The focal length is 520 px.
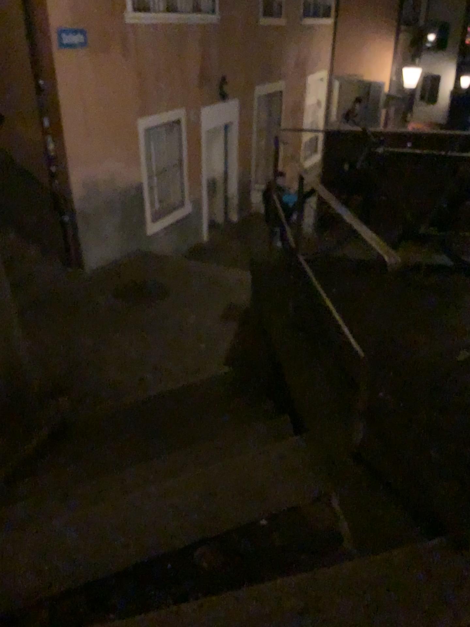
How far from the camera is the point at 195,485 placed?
2043 millimetres

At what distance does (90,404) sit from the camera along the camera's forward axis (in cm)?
430

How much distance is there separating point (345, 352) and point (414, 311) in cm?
71

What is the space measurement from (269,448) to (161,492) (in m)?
0.52

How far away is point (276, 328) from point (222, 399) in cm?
79

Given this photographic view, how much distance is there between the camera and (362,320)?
312cm

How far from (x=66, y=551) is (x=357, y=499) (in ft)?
3.40

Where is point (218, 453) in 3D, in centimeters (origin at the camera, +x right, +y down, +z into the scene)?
(-8, 69, 247)

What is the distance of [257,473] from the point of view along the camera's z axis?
207 centimetres

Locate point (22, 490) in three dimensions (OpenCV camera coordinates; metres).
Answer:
(-0.95, 0.82, 2.35)

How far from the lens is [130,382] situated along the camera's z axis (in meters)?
4.77

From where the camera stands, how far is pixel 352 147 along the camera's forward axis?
366 cm

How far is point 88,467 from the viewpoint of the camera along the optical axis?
2.52m

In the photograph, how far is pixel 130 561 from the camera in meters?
1.70

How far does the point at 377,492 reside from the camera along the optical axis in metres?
1.96

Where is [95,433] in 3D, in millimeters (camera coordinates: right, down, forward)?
(-873, 799, 3299)
